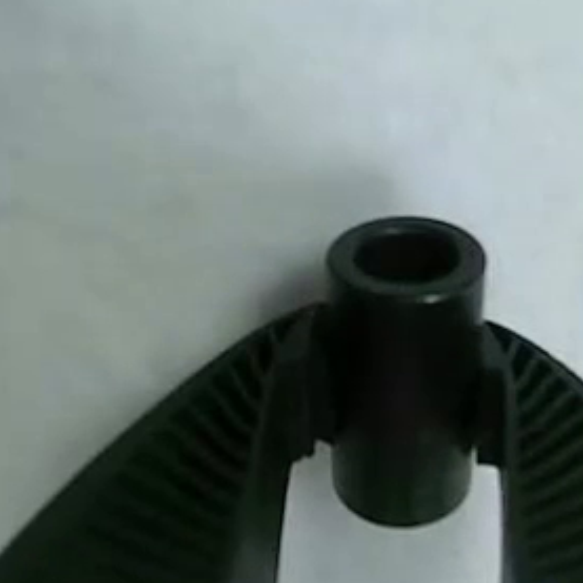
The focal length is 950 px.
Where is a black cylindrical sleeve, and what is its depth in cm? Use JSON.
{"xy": [405, 367], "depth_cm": 11.2}
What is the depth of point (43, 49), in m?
0.120
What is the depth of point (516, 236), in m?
0.125
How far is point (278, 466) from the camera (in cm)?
10.7
